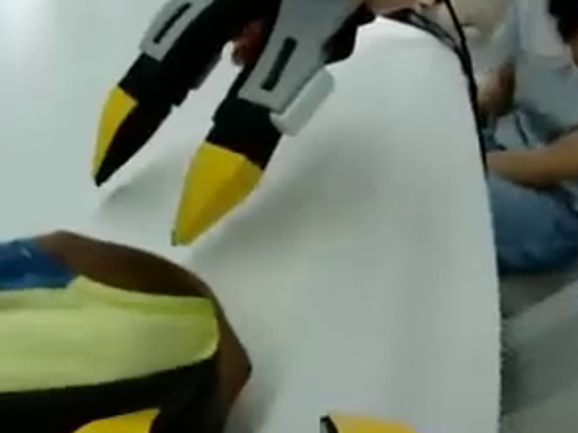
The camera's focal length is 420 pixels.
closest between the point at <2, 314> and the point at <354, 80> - the point at <2, 314>
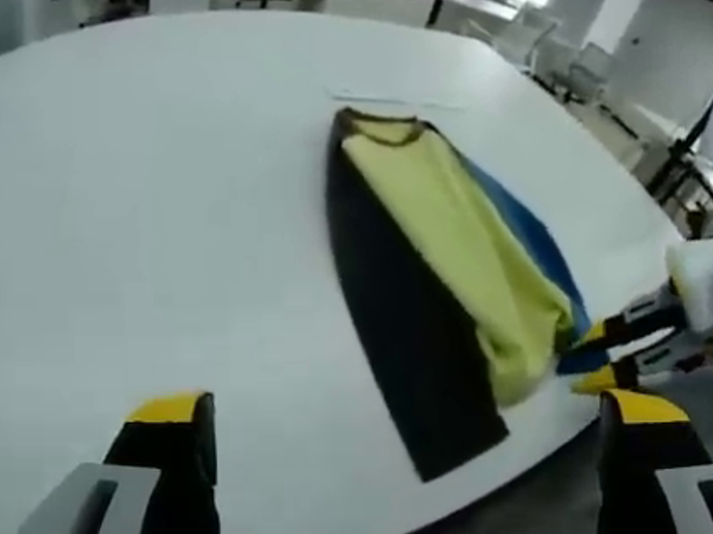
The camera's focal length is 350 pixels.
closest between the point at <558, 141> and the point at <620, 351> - the point at <620, 351>
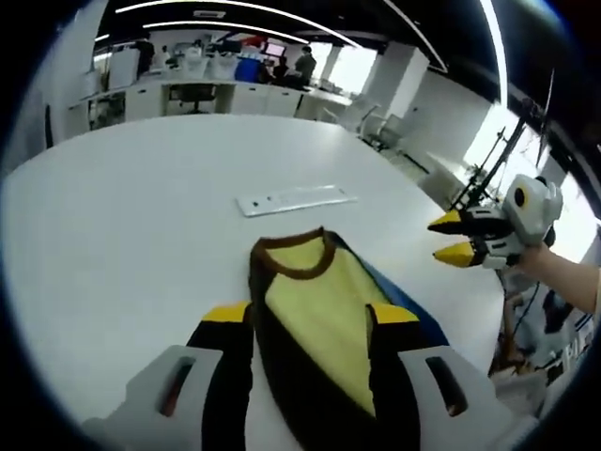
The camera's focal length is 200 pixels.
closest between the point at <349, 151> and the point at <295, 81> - the point at <349, 151>
